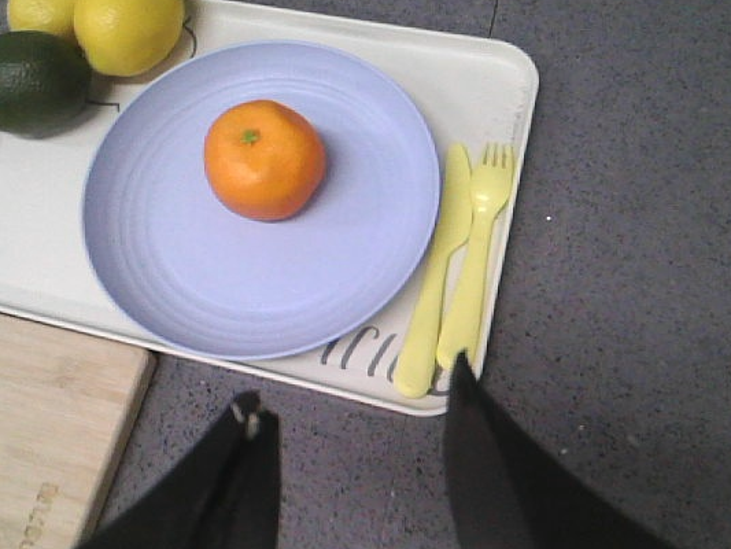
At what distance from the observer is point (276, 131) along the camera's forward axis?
0.394 m

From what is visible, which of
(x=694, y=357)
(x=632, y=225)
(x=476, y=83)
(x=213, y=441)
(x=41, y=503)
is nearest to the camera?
(x=213, y=441)

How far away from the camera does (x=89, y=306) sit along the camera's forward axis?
42.7cm

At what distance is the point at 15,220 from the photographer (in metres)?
0.454

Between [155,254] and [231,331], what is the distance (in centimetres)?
7.7

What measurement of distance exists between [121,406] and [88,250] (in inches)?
3.79

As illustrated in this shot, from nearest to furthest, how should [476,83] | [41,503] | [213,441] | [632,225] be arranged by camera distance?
[213,441] → [41,503] → [632,225] → [476,83]

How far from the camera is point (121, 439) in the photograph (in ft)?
1.276

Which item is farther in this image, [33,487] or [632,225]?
[632,225]

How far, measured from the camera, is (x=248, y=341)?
40.9 cm

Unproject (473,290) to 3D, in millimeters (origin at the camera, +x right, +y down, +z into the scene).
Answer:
(65, 9, 411)

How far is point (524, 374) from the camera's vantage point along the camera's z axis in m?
0.400

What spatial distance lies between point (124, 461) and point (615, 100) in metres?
0.391

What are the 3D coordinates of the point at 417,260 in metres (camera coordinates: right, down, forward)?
(0.031, -0.009, 0.401)

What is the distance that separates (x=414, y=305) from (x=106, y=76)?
0.287 metres

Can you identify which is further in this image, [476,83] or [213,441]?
[476,83]

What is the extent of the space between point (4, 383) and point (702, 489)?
0.398 metres

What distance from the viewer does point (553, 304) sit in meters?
0.414

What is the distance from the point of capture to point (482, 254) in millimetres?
420

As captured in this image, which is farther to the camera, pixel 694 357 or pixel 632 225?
pixel 632 225

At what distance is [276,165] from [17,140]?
0.715 feet

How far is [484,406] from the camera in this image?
103mm

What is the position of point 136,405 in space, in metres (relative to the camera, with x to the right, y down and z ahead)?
(-0.135, 0.077, 0.399)
